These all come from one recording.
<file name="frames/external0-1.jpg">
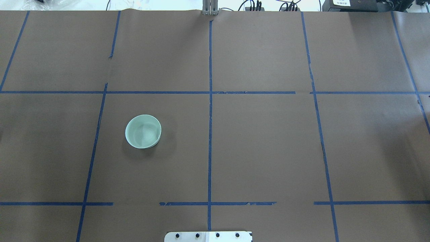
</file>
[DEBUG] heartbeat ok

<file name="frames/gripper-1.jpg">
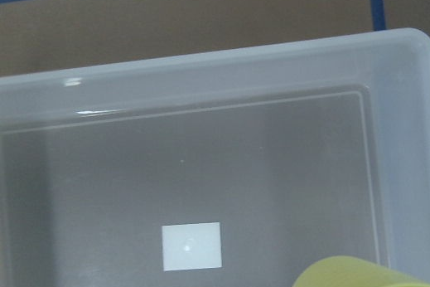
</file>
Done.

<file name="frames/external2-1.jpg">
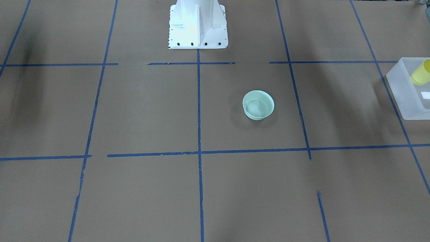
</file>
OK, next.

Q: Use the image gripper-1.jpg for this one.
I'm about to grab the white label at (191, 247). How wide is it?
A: 45 millimetres
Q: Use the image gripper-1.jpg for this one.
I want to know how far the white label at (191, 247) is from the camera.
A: 299 millimetres
